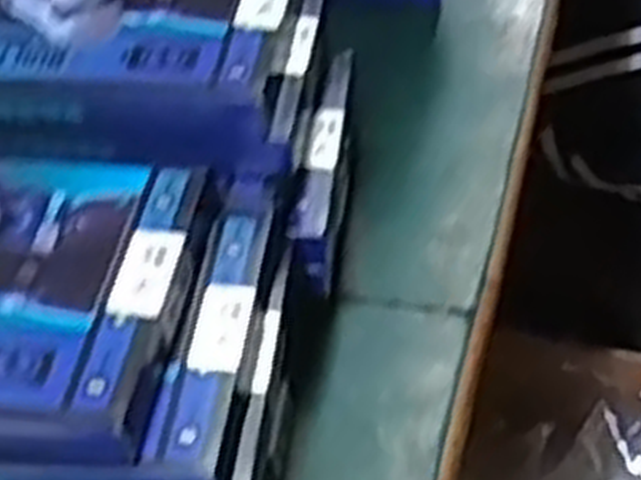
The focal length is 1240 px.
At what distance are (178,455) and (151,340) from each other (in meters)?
0.03

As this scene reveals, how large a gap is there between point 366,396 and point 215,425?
88 mm

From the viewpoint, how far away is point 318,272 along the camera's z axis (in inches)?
16.52

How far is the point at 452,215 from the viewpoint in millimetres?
484

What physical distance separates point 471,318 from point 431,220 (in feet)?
0.17

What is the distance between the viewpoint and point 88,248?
36.1 cm

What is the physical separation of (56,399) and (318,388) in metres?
0.11

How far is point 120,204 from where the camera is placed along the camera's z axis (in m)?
0.37

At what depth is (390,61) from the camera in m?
0.55

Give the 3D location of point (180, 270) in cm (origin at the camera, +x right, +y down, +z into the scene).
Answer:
(-3.8, 0.8, 35.8)

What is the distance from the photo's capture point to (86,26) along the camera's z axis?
0.40 meters

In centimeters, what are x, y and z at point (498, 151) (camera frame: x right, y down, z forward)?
(7.3, -3.6, 50.7)

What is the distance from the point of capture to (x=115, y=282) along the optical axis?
352mm

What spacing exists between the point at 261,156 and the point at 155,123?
0.112 feet

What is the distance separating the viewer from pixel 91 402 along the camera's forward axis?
1.072ft

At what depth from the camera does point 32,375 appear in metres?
0.33

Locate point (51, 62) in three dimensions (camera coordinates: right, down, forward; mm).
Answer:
(-81, -55, 394)
